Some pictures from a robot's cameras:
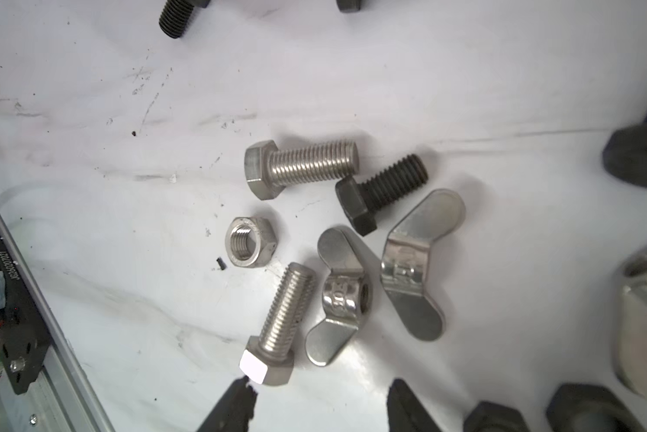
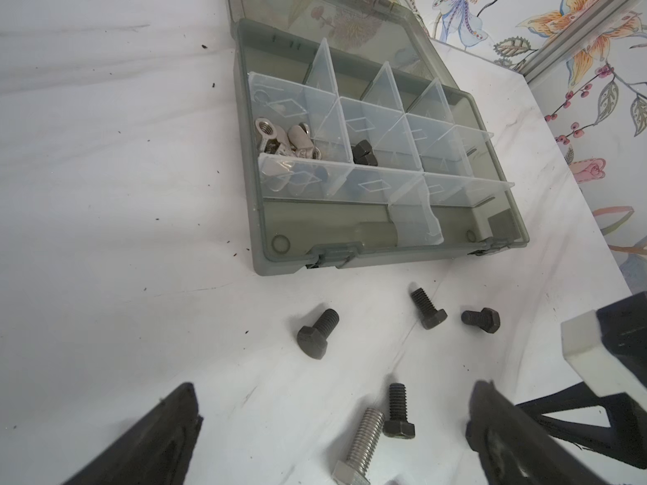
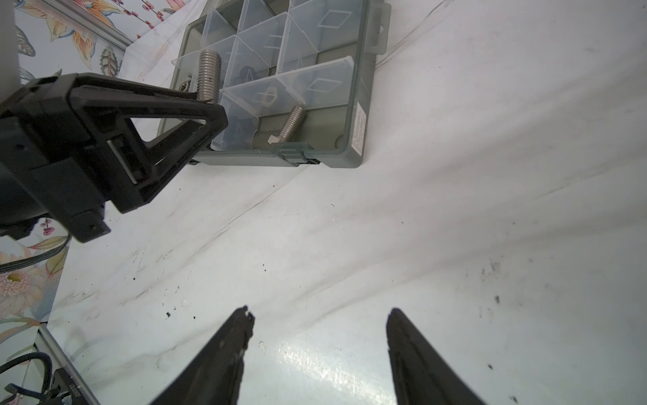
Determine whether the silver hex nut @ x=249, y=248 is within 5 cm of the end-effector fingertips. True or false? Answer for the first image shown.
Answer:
false
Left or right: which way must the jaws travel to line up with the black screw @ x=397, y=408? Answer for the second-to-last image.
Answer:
The lateral correction needed for the black screw @ x=397, y=408 is to the right.
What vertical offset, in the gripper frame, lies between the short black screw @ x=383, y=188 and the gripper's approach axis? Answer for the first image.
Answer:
Looking through the wrist camera, the vertical separation between the gripper's forward line and the short black screw @ x=383, y=188 is 5.0 cm up.
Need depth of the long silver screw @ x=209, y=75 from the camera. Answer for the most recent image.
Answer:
In camera coordinates, the long silver screw @ x=209, y=75 has a depth of 17.3 cm.
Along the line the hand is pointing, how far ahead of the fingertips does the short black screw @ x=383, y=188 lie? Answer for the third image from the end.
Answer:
Ignoring sideways offset, the short black screw @ x=383, y=188 is ahead of the fingertips along the approach axis by 4.5 cm.
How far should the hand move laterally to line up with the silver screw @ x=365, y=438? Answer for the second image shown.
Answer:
For the fingers to line up with the silver screw @ x=365, y=438, the hand should shift 2.2 cm right.
